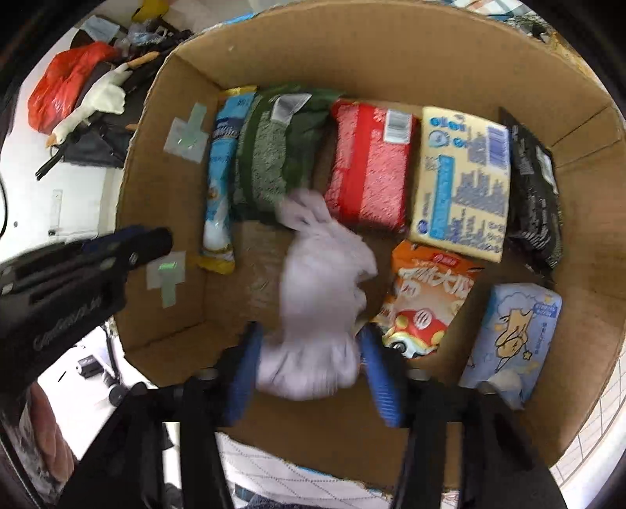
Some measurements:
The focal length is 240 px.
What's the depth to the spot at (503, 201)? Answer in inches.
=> Close to 4.2 in.
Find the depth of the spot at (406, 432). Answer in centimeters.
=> The spot at (406, 432) sits about 12.1 cm away.
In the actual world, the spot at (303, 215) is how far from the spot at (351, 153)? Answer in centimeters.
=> Around 5.5 cm.
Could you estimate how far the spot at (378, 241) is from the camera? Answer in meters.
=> It's 0.179 m away.
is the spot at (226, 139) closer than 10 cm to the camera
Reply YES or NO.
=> NO.
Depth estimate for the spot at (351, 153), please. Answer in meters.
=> Roughly 0.149 m.
